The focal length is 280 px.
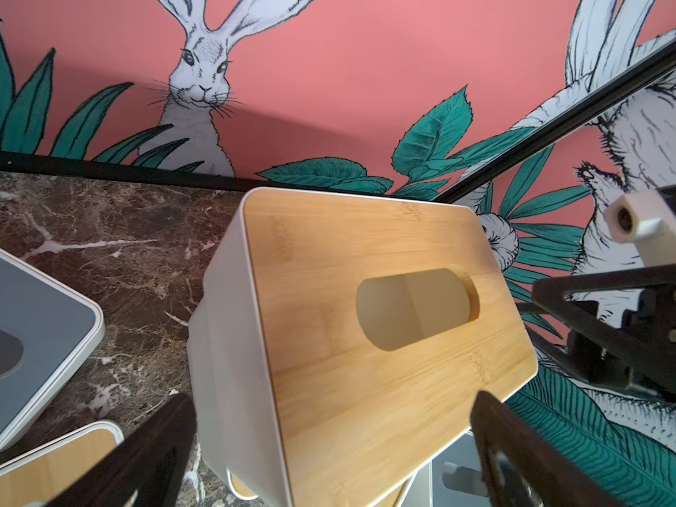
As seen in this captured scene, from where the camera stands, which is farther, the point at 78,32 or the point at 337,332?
the point at 78,32

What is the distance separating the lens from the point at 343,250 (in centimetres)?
15.0

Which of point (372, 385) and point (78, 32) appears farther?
point (78, 32)

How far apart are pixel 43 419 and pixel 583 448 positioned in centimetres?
87.4

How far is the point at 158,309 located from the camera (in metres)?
0.336

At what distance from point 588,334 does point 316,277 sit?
15.8 cm

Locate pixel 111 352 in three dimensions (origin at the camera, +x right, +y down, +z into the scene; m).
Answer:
(-0.242, 0.099, 0.298)

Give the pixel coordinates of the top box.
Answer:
(383,306)

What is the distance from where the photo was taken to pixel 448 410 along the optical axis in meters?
0.153

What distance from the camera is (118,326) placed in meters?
0.309

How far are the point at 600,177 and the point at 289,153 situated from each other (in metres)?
0.601

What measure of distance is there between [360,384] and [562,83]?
637 millimetres

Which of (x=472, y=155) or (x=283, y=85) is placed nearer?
(x=283, y=85)

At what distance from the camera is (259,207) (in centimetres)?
12.9

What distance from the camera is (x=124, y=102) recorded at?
31.8 cm

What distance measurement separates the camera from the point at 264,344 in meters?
0.109

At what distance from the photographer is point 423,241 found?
0.193 m

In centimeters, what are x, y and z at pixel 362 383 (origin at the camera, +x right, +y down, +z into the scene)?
(1.0, 5.4, 12.7)
